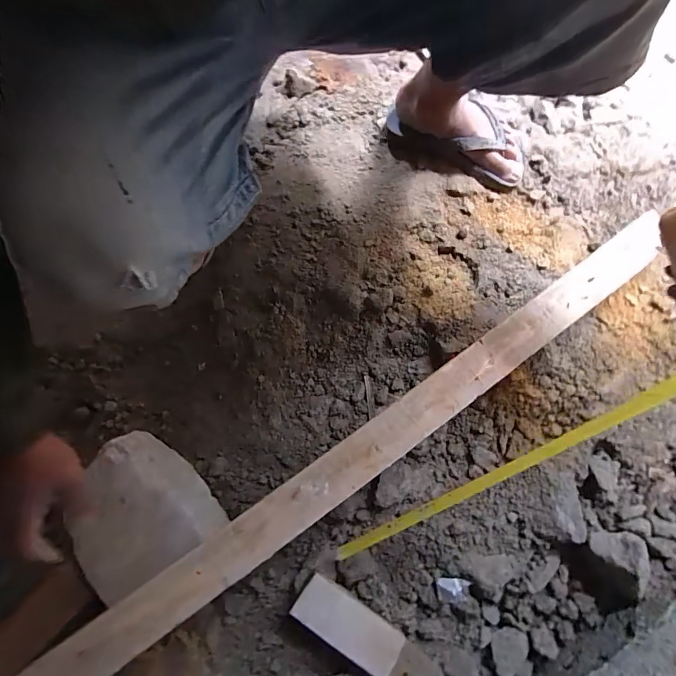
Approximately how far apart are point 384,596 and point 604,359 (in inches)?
17.99

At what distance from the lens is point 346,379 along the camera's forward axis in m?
0.583

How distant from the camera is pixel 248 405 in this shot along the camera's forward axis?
576mm

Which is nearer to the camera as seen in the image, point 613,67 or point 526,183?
point 613,67

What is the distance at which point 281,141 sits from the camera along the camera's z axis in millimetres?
711

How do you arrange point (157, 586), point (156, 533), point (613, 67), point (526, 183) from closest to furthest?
point (613, 67), point (157, 586), point (156, 533), point (526, 183)

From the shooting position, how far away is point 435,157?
653 millimetres

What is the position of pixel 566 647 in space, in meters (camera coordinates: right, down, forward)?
(0.296, 0.400, 0.469)

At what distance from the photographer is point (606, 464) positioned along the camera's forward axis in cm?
51.6

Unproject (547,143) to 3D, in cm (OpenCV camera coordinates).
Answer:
(35.7, -32.7, 66.3)

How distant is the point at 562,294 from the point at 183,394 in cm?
55.8

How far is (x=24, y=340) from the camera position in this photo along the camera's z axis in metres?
0.385

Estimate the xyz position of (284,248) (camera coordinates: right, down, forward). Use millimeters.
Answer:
(-83, -139, 635)

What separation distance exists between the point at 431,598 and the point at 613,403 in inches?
14.59

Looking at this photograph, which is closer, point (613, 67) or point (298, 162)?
point (613, 67)

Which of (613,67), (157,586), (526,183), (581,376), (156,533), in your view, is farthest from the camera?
(526,183)

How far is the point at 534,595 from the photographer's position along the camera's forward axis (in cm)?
49.8

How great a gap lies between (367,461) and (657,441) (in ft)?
1.366

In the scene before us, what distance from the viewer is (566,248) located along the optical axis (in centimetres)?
59.8

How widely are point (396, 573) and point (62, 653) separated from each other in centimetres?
39.4

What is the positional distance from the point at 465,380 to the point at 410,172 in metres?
0.366

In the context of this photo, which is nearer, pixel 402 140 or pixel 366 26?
pixel 366 26

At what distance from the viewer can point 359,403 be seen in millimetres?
575
